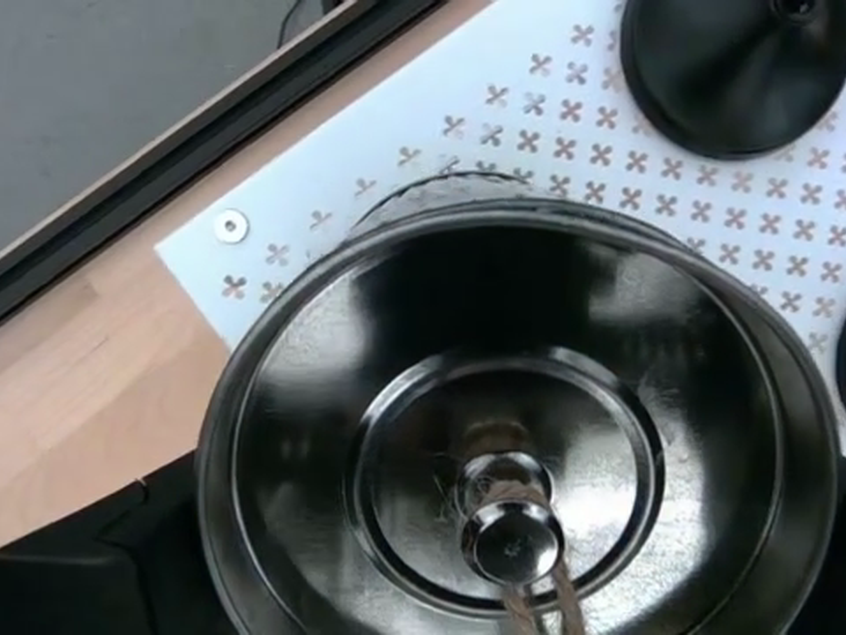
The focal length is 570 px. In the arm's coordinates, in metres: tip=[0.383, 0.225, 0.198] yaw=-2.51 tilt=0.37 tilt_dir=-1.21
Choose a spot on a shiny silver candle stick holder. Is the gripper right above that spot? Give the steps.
Shiny silver candle stick holder: pixel (513, 544)
Spot straight below the gripper: (476, 422)
Gap right in the picture ≈ -0.004 m
Gap up in the picture ≈ -0.006 m
Picture right, in the arm's axes = (cos(yaw), sin(yaw)) = (cos(-2.51), sin(-2.51)) = (-0.807, -0.590)
Picture up, in the arm's axes = (-sin(yaw), cos(yaw)) = (0.590, -0.807)
Move = gap right × picture right + gap up × picture up = -0.004 × (-0.807, -0.590) + (-0.006) × (0.590, -0.807) = (0.000, 0.007) m
New position = tip + move = (0.383, 0.225) + (0.000, 0.007) = (0.383, 0.232) m
Length of the move = √(0.000² + 0.007²) = 0.007 m
Lined up (within 0.02 m)? 0.007 < 0.02, so yes
